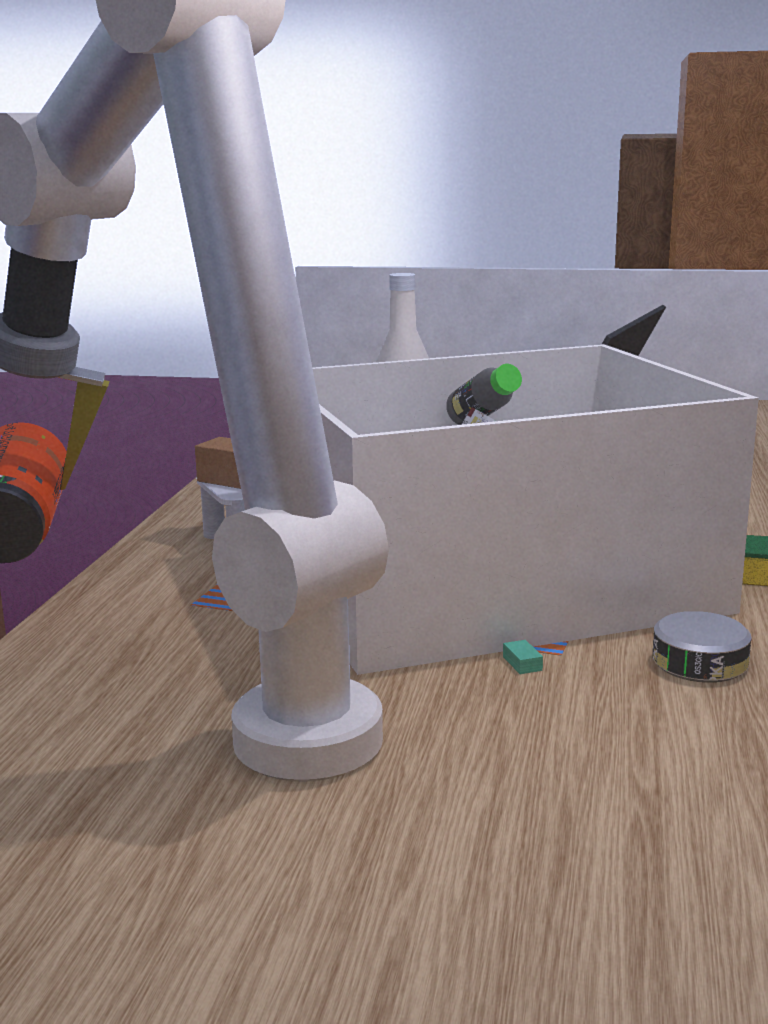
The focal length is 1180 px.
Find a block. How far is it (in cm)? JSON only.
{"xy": [522, 657], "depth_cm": 105.7}
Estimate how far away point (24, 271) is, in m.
1.016
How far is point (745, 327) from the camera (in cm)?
202.6
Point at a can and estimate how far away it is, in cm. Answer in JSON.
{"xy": [701, 646], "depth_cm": 102.6}
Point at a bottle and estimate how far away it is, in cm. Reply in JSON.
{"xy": [484, 392], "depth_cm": 122.9}
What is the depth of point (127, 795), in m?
0.875
